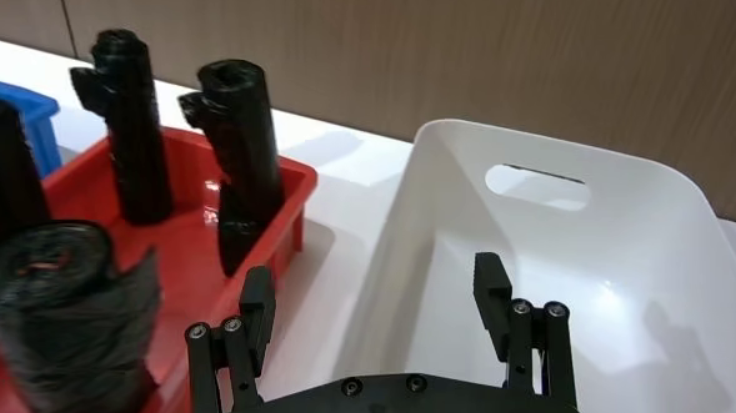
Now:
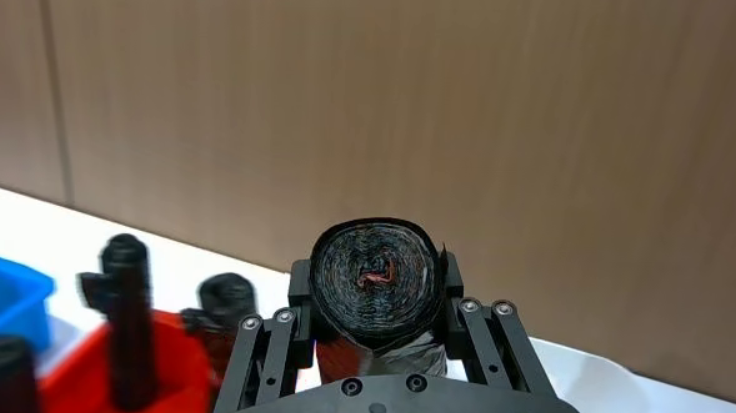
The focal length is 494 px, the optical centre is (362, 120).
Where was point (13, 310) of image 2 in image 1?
hidden
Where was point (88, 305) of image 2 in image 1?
[84, 106]
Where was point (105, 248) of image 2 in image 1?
[96, 43]
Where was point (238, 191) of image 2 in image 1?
[247, 26]
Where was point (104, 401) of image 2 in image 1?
[117, 215]
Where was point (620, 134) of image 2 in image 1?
out of view
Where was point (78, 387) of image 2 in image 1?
[86, 194]
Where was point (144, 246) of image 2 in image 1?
[141, 40]
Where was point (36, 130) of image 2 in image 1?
out of view
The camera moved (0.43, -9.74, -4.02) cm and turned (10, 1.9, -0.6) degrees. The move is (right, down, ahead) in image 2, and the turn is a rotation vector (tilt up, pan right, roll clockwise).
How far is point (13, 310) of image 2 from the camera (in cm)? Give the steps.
Match in image 1: hidden, so can't triangulate
Depth: about 42.5 cm
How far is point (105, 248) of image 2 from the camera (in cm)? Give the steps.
Match in image 1: (96, 43)
Lens distortion: small
Corrected for the turn = (96, 43) rotated by (-10, -1.9, 0.6) degrees = (78, 126)
Disparity in y = 126 - 248 = -122 px
Pixels from centre = 126 - 120 = 6 px
Depth = (focal length * move down - pixels from centre * move ahead) / disparity = (494 * (-9.74) - 6 * (-4.02)) / (-122) = (-4811.56 - (-24.12)) / (-122) = -4787.44 / (-122) = 39.2 cm
